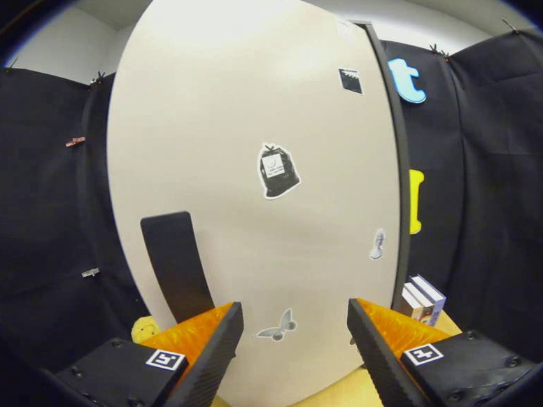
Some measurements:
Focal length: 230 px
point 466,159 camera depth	78 cm
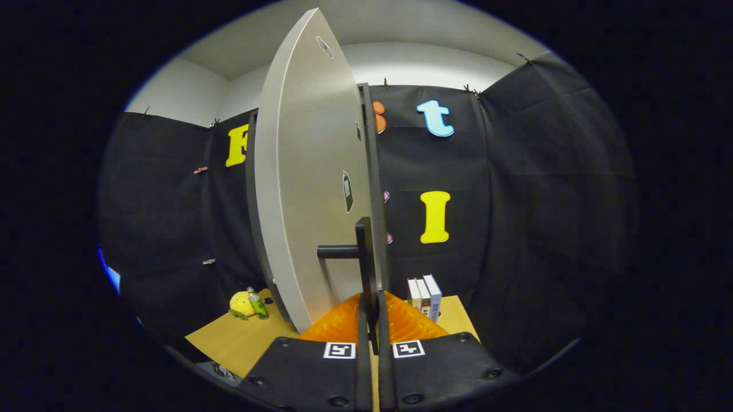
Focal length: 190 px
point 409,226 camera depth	97 cm
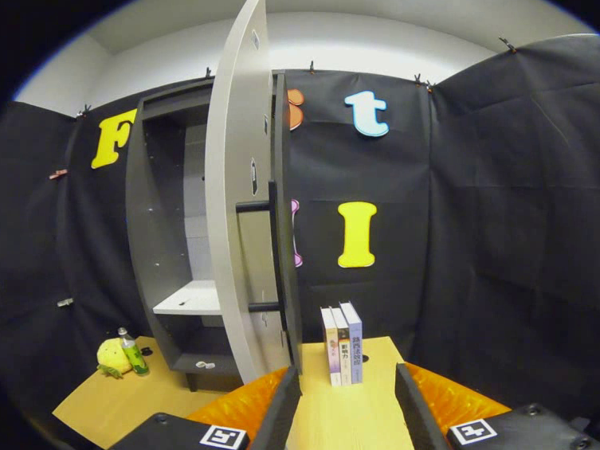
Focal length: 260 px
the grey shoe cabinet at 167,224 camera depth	72 cm
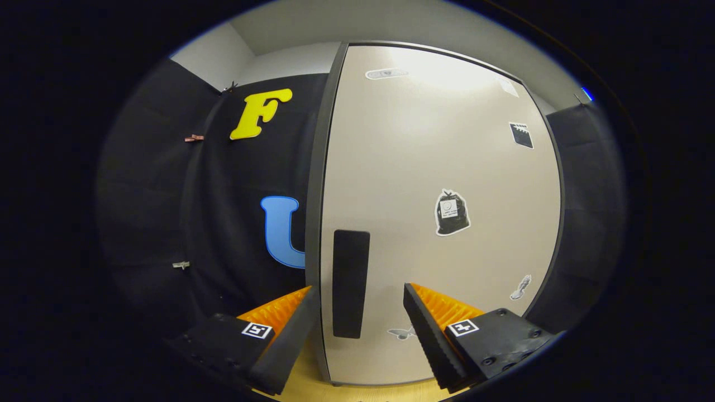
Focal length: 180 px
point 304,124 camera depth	64 cm
